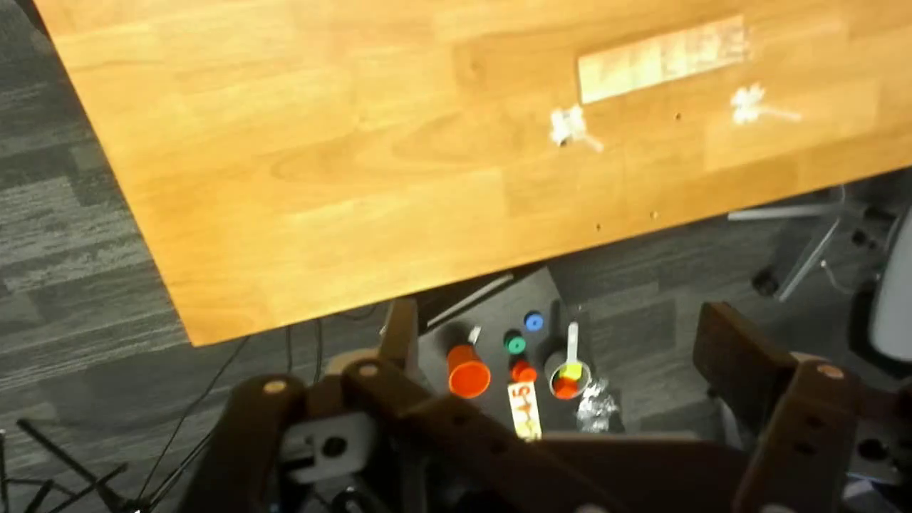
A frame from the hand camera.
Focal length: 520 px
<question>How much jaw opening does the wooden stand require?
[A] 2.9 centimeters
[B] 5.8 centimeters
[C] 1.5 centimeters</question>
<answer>B</answer>
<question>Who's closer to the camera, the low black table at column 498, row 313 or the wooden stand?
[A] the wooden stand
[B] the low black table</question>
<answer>A</answer>
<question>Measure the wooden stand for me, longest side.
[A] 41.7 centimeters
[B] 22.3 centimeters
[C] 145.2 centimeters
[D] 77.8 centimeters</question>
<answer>B</answer>
